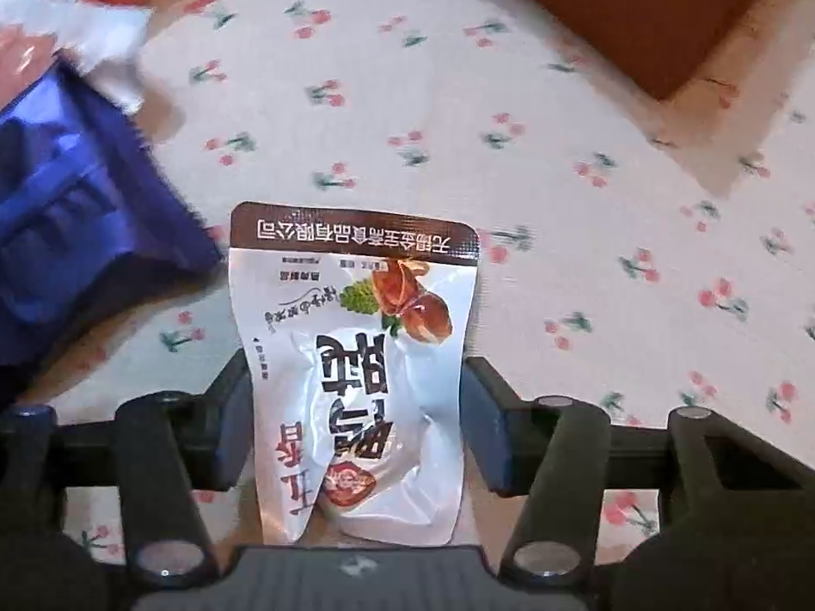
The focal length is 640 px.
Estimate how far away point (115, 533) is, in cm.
15.5
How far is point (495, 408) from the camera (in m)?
0.109
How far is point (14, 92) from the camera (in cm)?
18.1
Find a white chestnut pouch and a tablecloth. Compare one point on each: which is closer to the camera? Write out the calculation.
White chestnut pouch: at (361, 363), depth ≈ 14.3 cm
Tablecloth: at (524, 70), depth ≈ 20.8 cm
Compare the depths: 14.3 < 20.8
Closer to the camera: white chestnut pouch
